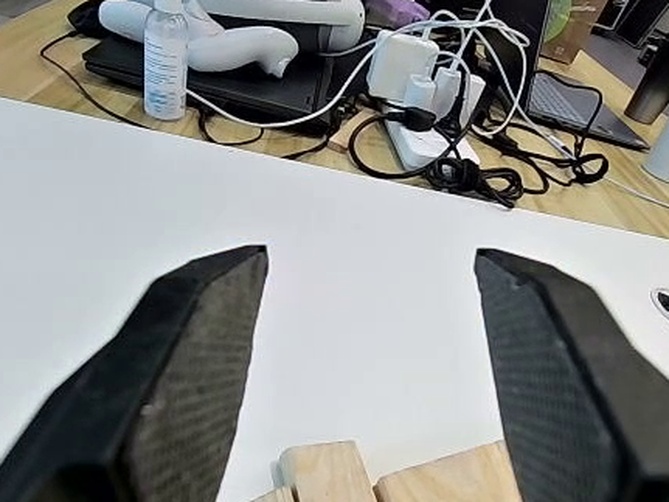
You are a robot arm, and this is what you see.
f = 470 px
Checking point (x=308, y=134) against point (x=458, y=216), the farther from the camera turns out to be point (x=308, y=134).
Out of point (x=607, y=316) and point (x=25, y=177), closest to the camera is point (x=607, y=316).
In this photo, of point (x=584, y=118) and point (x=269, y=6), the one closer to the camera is point (x=269, y=6).
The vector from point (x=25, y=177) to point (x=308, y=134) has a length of 272mm.
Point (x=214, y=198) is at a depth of 397mm.
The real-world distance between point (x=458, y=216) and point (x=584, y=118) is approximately 495mm.
